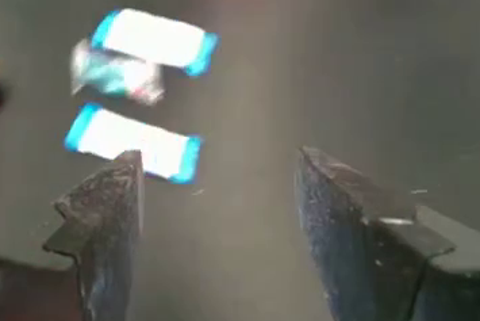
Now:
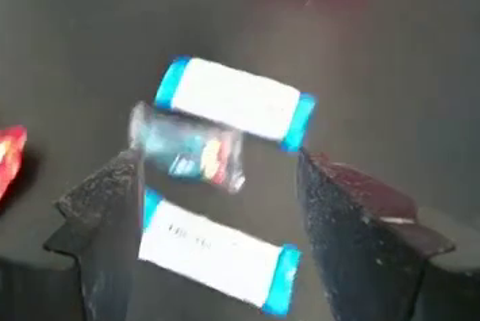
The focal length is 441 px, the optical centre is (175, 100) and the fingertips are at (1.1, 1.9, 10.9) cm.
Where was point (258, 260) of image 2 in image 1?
[170, 147]
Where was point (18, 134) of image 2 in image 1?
out of view
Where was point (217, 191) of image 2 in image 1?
[138, 104]
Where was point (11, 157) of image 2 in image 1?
out of view
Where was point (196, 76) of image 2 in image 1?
[123, 25]
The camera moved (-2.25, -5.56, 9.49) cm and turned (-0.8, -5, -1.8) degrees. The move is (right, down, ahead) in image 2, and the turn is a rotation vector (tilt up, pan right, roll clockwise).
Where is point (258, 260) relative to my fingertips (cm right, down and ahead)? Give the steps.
In image 1: (170, 147)
Lens distortion: small
Without the rotation = (170, 147) rotated by (0.8, 5, 1.8) degrees = (207, 141)
Disparity in y = 141 - 260 = -119 px
Pixels from centre = 141 - 100 = 41 px
Depth = (focal length · move down - pixels from centre · move ahead) / disparity = (441 · (-5.56) - 41 · 9.49) / (-119) = (-2451.96 - 389.09) / (-119) = -2841.05 / (-119) = 23.9 cm
Right of the camera = (x - centre x) · depth / focal length = (258 - 175) · 23.9 / 441 = 4.5 cm
Down from the camera = (y - centre y) · depth / focal length = (260 - 100) · 23.9 / 441 = 8.7 cm
Offset = (right, down, depth) - fingertips = (4.5, 8.7, 23.9) - (1.1, 1.9, 10.9) = (3.4, 6.8, 13.0) cm
Would closing now pinch that exact spot? no
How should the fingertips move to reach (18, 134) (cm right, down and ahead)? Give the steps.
In image 1: out of view, so can't triangulate
Depth ≈ 25.6 cm
Right of the camera = (x - centre x) · depth / focal length = (18 - 175) · 25.6 / 441 = -9.1 cm
Down from the camera = (y - centre y) · depth / focal length = (134 - 100) · 25.6 / 441 = 2.0 cm
Offset = (right, down, depth) - fingertips = (-9.1, 2.0, 25.6) - (1.1, 1.9, 10.9) = (-10.2, 0.1, 14.7) cm
Would closing now pinch that exact spot? no
